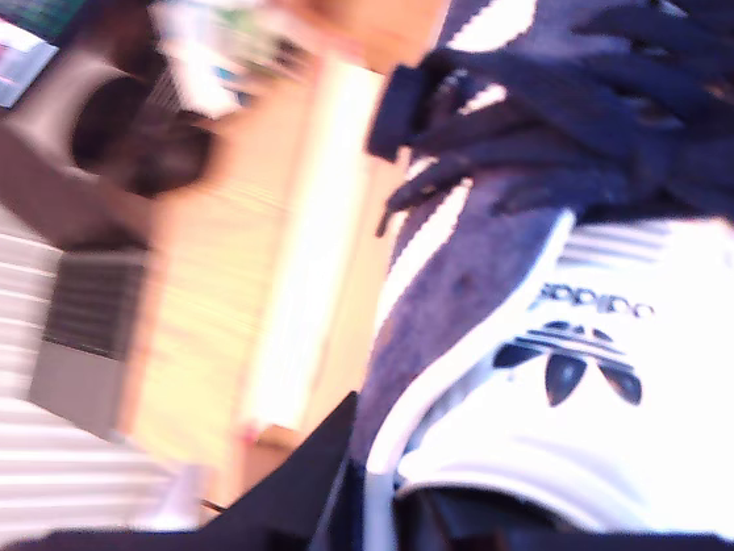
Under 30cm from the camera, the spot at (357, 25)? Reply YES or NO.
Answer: NO
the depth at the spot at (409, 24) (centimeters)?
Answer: 44.1cm
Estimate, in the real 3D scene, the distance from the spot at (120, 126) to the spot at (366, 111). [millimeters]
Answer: 363mm
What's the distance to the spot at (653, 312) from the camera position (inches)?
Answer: 3.4in
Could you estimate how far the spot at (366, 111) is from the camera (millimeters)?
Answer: 489mm
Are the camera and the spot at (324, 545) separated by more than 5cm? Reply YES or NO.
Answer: YES
